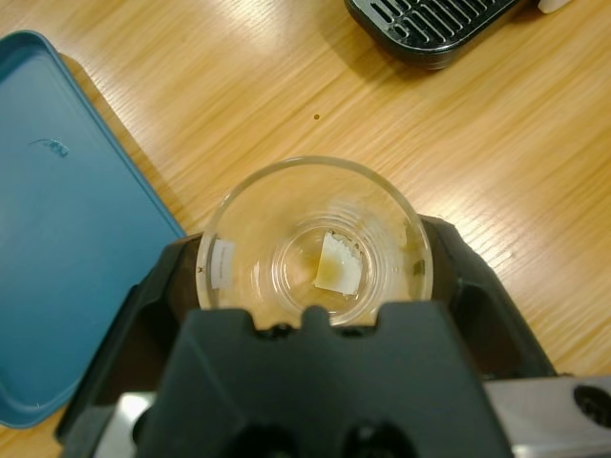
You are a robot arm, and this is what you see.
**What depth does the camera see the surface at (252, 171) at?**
around 177 mm

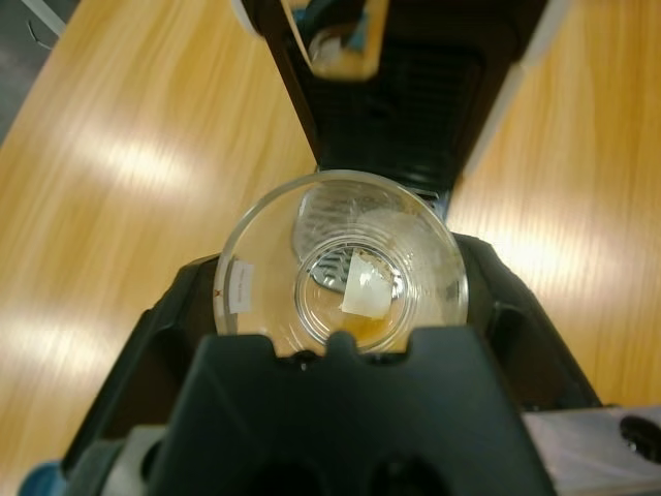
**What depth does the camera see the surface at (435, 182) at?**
around 175 mm

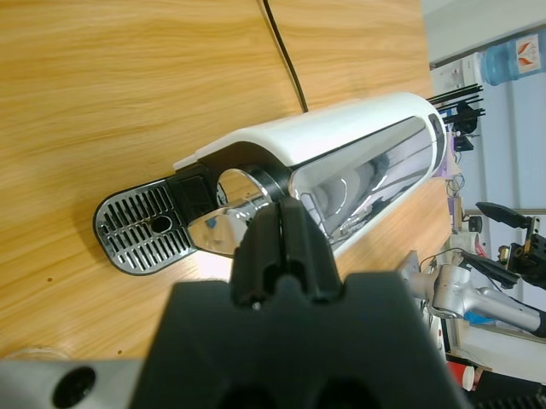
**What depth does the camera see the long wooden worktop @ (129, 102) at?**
around 255 mm

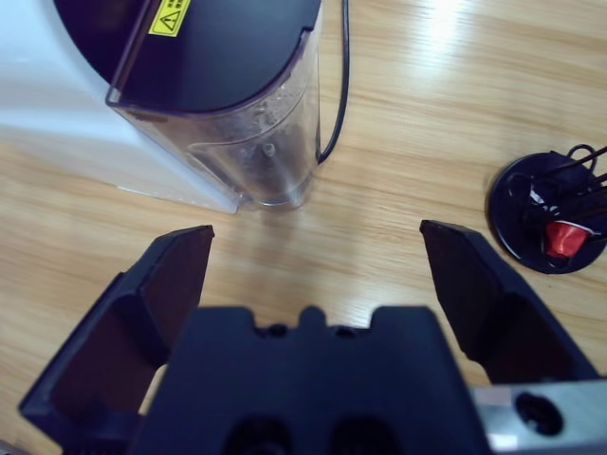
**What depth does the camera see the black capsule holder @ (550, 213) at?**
around 237 mm

